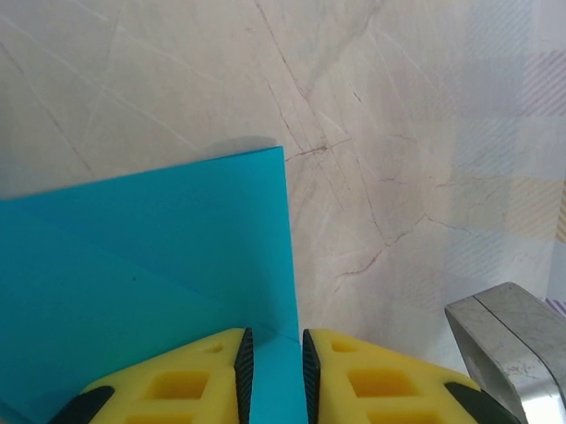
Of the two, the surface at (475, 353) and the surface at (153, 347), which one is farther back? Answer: It's the surface at (475, 353).
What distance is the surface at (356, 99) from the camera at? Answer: Around 118 millimetres.
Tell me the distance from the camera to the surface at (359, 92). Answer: Maybe 119 millimetres.
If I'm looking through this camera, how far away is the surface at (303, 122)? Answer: Estimated at 102 millimetres.
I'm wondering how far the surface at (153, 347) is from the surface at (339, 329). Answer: Just about 73 millimetres.
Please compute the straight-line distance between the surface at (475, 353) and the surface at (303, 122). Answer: Looks like 84 millimetres.
